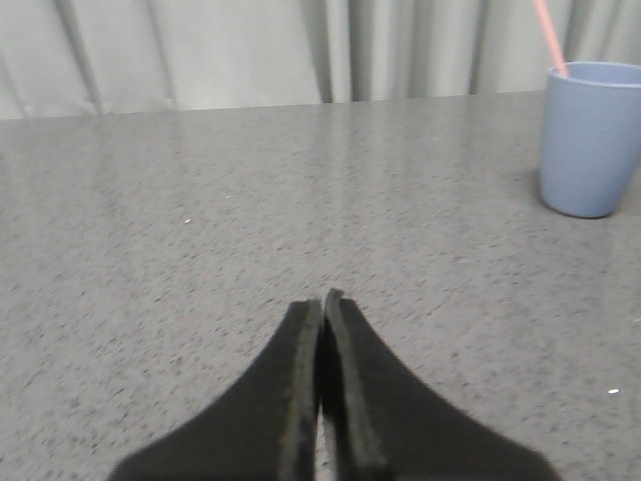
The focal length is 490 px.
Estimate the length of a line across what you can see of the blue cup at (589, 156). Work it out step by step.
Real span ≈ 12.1 cm
Endpoints: (587, 216), (594, 62)
Span in pixels = √((594 - 587)² + (216 - 62)²) = 154 px
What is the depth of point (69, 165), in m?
0.49
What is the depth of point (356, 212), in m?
0.40
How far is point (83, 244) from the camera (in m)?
0.36
